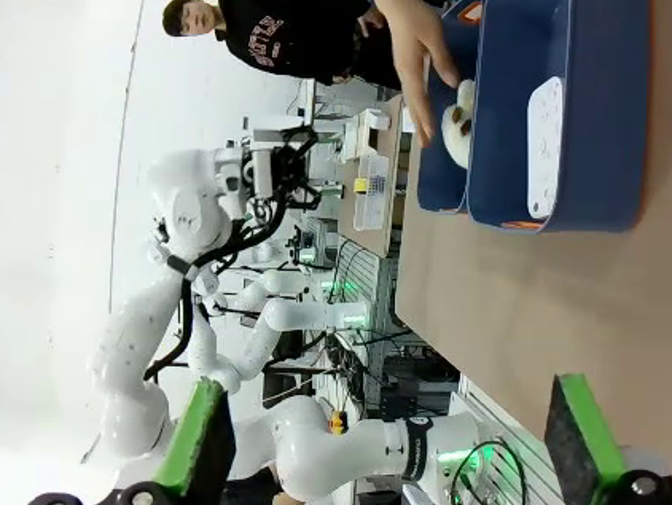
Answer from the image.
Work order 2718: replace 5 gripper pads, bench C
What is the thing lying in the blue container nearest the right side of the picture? It is a flat white object with rounded ends, which looks like a power strip.
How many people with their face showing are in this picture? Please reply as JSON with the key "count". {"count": 1}
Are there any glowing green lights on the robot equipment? Yes, several of the robot bases glow green.
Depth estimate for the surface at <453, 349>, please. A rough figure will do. 89 cm
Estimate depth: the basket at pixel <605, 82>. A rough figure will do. 42 cm
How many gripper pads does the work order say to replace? The work order says to replace 5 gripper pads.
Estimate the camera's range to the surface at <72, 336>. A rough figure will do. 498 cm
